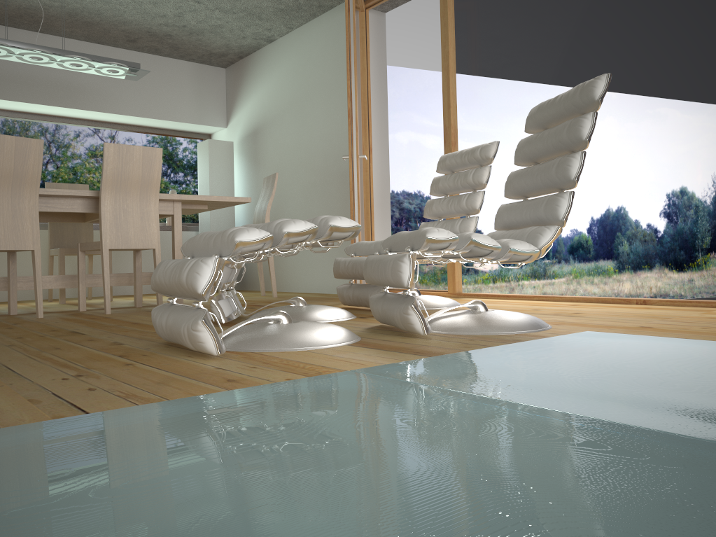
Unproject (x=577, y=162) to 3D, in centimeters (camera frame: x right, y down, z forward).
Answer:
(82, -40, 231)

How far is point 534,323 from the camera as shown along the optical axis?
234 centimetres

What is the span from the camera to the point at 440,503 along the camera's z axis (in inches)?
28.0

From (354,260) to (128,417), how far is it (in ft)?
7.83

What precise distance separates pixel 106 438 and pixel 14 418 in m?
0.28

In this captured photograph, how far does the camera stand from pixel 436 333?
2321mm

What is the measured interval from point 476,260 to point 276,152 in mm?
3921

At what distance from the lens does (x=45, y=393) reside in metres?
1.39

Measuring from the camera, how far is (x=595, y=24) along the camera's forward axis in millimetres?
3556

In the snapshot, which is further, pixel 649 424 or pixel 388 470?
pixel 649 424

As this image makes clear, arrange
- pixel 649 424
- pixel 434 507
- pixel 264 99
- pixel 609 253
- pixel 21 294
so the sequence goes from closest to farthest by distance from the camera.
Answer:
1. pixel 434 507
2. pixel 649 424
3. pixel 609 253
4. pixel 21 294
5. pixel 264 99

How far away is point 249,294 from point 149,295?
101 cm

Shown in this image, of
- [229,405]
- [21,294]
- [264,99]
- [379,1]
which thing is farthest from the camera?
[264,99]

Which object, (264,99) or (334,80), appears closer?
(334,80)

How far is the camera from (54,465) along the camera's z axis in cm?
88

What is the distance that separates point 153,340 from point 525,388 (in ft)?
4.94

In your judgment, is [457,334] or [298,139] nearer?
[457,334]

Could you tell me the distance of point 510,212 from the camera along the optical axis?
2.64 m

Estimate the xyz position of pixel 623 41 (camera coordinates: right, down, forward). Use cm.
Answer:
(149, -127, 343)

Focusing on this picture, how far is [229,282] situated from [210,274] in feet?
3.86

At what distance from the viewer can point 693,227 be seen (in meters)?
3.18

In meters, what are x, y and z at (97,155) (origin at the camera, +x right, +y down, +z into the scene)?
(-2.69, -1.17, 6.37)

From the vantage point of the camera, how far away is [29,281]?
13.6 feet
